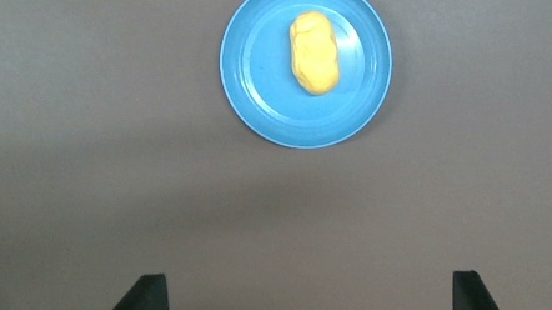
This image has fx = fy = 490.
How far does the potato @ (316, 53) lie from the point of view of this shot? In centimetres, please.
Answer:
Estimated at 51.7 cm.
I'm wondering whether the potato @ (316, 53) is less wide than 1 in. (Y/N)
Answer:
N
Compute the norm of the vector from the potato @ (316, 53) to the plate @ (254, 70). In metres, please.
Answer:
Somewhere around 0.093 m.
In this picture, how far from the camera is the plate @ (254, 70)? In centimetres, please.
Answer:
Close to 56.8 cm.
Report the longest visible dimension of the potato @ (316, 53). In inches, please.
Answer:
Roughly 3.6 in at its longest.
